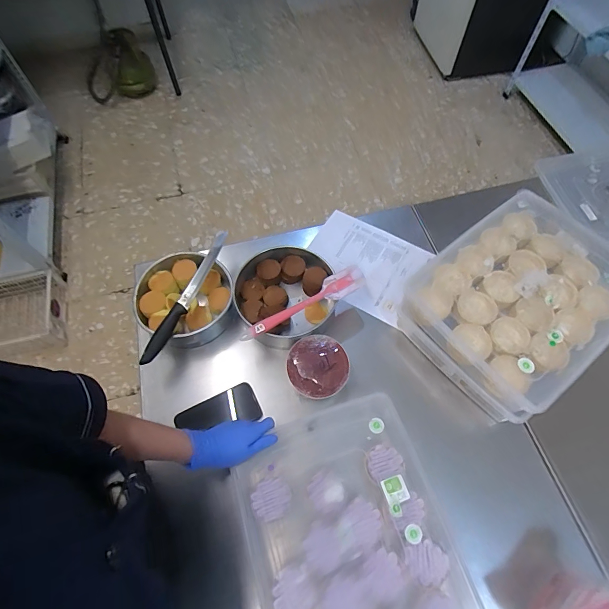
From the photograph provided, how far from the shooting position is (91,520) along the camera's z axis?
269 mm

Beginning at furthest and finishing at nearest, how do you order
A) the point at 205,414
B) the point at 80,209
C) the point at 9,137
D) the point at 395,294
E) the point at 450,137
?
1. the point at 450,137
2. the point at 80,209
3. the point at 9,137
4. the point at 395,294
5. the point at 205,414

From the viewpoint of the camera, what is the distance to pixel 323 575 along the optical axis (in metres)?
0.523

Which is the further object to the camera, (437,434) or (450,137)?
(450,137)

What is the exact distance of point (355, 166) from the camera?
77.99 inches

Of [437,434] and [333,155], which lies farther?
[333,155]

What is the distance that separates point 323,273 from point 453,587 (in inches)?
21.32

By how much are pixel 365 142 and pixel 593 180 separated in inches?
52.07

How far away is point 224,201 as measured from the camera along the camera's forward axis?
187.0 cm

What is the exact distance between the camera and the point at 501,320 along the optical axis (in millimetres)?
637

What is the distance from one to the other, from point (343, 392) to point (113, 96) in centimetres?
234.4

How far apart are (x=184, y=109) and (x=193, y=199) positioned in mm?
702

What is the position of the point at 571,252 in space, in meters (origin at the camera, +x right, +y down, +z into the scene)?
(0.513, -0.100, 0.690)

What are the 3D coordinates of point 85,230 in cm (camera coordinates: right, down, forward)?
(-107.9, -36.4, 176.8)

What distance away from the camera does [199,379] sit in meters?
0.716

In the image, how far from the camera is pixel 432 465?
654 mm

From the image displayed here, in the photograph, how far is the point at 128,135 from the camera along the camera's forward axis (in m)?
2.047

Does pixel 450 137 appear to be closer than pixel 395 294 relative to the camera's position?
No

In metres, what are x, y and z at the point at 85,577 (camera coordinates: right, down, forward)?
(-0.147, 0.182, 0.240)

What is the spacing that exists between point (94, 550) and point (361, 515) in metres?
0.411

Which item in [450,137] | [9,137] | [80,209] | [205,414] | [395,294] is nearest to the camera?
[205,414]

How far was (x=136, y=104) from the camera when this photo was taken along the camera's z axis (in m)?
2.159

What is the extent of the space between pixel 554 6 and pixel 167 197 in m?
2.106
